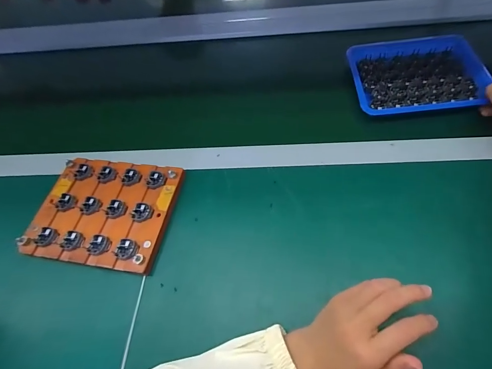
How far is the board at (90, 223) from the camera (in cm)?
41.7
